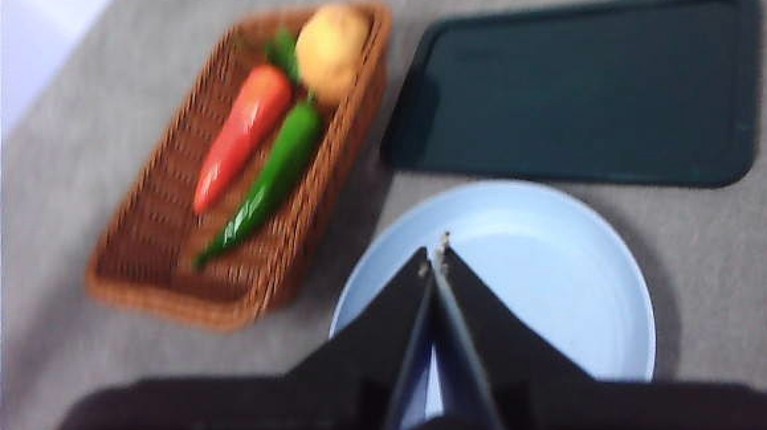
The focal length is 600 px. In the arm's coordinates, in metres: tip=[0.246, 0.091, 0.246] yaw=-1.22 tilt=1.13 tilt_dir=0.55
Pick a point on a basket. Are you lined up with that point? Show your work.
Basket: at (160, 270)
Where the gripper would land if lowered vertically: below the picture
Gap right in the picture ≈ -0.307 m
Gap up in the picture ≈ 0.163 m
Picture right, in the arm's axes = (cos(yaw), sin(yaw)) = (cos(-1.22), sin(-1.22)) = (0.344, -0.939)
Picture up, in the arm's axes = (-sin(yaw), cos(yaw)) = (0.939, 0.344)
Move = gap right × picture right + gap up × picture up = -0.307 × (0.344, -0.939) + 0.163 × (0.939, 0.344) = (0.047, 0.344) m
Target = tip + move = (0.246, 0.091) + (0.047, 0.344) = (0.293, 0.435) m
Length of the move = √(0.047² + 0.344²) = 0.347 m
Lined up (within 0.02 m)? 0.347 ≥ 0.02, so no
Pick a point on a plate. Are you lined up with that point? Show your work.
Plate: at (557, 270)
Where the gripper would land if lowered vertically: below the picture
Gap right in the picture ≈ -0.009 m
Gap up in the picture ≈ 0.118 m
Picture right, in the arm's axes = (cos(yaw), sin(yaw)) = (cos(-1.22), sin(-1.22)) = (0.344, -0.939)
Picture up, in the arm's axes = (-sin(yaw), cos(yaw)) = (0.939, 0.344)
Move = gap right × picture right + gap up × picture up = -0.009 × (0.344, -0.939) + 0.118 × (0.939, 0.344) = (0.108, 0.049) m
Target = tip + move = (0.246, 0.091) + (0.108, 0.049) = (0.354, 0.140) m
Length of the move = √(0.108² + 0.049²) = 0.119 m
Lined up (within 0.02 m)? 0.119 ≥ 0.02, so no
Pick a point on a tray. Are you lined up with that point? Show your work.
Tray: at (583, 90)
Where the gripper would land if lowered vertically: below the picture
Gap right in the picture ≈ 0.032 m
Gap up in the picture ≈ 0.245 m
Picture right, in the arm's axes = (cos(yaw), sin(yaw)) = (cos(-1.22), sin(-1.22)) = (0.344, -0.939)
Picture up, in the arm's axes = (-sin(yaw), cos(yaw)) = (0.939, 0.344)
Move = gap right × picture right + gap up × picture up = 0.032 × (0.344, -0.939) + 0.245 × (0.939, 0.344) = (0.241, 0.054) m
Target = tip + move = (0.246, 0.091) + (0.241, 0.054) = (0.487, 0.145) m
Length of the move = √(0.241² + 0.054²) = 0.247 m
Lined up (within 0.02 m)? 0.247 ≥ 0.02, so no
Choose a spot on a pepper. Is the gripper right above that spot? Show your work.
Pepper: at (266, 181)
Where the gripper would land if lowered vertically: below the picture
Gap right in the picture ≈ -0.213 m
Gap up in the picture ≈ 0.214 m
Picture right, in the arm's axes = (cos(yaw), sin(yaw)) = (cos(-1.22), sin(-1.22)) = (0.344, -0.939)
Picture up, in the arm's axes = (-sin(yaw), cos(yaw)) = (0.939, 0.344)
Move = gap right × picture right + gap up × picture up = -0.213 × (0.344, -0.939) + 0.214 × (0.939, 0.344) = (0.128, 0.274) m
Target = tip + move = (0.246, 0.091) + (0.128, 0.274) = (0.374, 0.365) m
Length of the move = √(0.128² + 0.274²) = 0.302 m
Lined up (within 0.02 m)? 0.302 ≥ 0.02, so no
